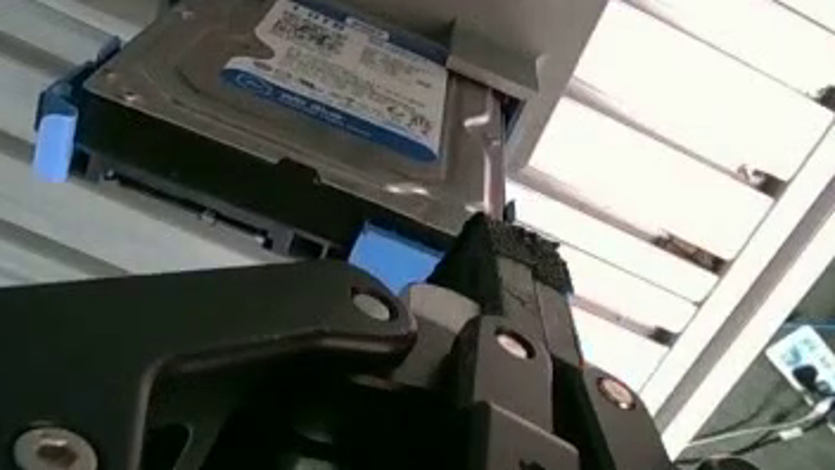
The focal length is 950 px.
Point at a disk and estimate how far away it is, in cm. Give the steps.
Location: (319, 86)
Edges: (116, 57), (492, 155)
Size in the image = √((492 − 116)² + (155 − 57)²) = 389 px
Actual size ≈ 10.4 cm
Depth = focal length × actual size ÷ size in the image = 950 × 10.4 ÷ 389 = 25.4 cm
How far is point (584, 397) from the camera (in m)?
0.122
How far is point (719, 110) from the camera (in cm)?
36.0
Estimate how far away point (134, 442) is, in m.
0.077
